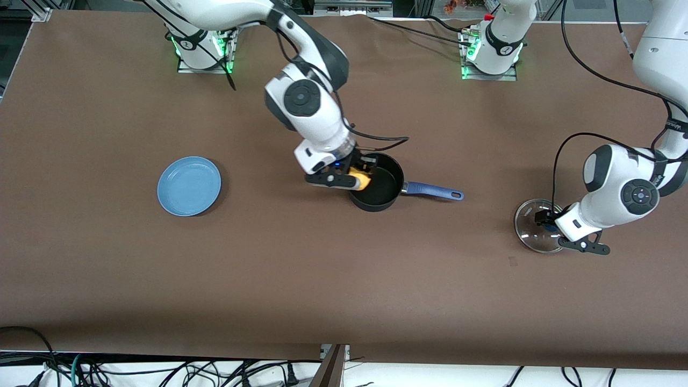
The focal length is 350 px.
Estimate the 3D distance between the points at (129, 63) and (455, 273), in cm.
132.9
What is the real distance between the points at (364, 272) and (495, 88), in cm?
79.0
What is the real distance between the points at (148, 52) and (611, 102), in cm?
165.9
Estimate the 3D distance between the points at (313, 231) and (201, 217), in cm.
35.0
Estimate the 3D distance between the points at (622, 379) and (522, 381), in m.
0.274
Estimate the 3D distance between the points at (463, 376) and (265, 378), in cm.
53.6
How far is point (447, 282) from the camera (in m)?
1.021
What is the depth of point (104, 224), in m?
1.079
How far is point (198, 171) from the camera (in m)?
1.128
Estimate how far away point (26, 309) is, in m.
0.998
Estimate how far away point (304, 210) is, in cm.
109.0
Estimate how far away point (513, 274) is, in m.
1.027
